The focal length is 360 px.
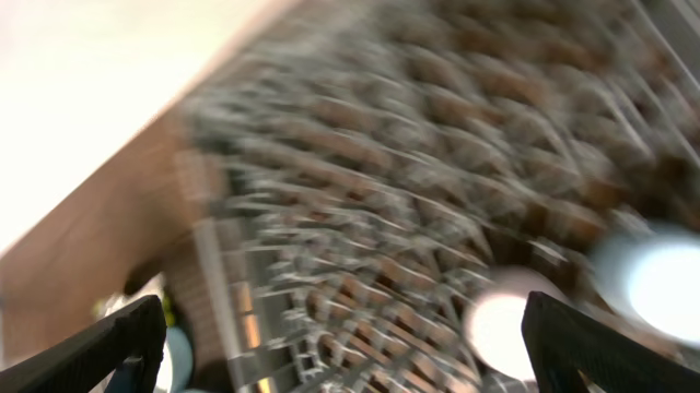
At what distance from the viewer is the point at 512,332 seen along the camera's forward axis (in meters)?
0.242

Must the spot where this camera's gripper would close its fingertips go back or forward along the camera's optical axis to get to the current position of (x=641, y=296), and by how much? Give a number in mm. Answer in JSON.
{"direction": "forward", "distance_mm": 162}

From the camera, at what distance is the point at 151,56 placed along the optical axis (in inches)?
20.76

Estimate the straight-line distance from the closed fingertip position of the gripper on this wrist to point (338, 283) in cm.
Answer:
33.6

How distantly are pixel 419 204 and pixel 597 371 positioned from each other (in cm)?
31.5

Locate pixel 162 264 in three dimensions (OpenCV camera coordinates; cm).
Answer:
(-31.2, 11.9, 59.9)

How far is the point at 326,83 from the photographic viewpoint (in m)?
0.449

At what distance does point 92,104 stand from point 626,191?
0.721 metres

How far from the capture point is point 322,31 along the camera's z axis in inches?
16.32

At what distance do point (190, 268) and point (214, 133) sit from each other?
0.223m

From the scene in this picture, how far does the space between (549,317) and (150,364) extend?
0.098 m

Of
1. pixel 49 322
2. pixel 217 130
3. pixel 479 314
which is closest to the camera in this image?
pixel 479 314

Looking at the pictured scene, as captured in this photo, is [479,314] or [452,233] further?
[452,233]

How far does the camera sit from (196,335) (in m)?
0.542

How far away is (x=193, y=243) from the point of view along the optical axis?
0.567 meters

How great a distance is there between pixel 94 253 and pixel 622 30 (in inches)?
35.18

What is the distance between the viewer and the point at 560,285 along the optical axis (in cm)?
31.7

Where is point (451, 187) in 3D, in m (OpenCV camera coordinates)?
(0.108, -0.008, 0.367)

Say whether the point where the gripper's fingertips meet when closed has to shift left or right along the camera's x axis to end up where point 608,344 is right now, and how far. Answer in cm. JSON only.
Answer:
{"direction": "right", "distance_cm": 5.0}

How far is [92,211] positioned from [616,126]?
0.880m

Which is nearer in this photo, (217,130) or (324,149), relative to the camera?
(324,149)

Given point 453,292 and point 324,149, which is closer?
point 453,292

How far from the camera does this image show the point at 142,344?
83mm

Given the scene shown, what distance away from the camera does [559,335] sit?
3.10 inches

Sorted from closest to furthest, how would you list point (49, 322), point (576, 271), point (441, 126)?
point (576, 271)
point (441, 126)
point (49, 322)

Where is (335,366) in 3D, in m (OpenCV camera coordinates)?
(-0.013, 0.200, 0.412)

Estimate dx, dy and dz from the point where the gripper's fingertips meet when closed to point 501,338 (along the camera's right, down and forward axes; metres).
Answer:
(0.108, 0.066, 0.151)
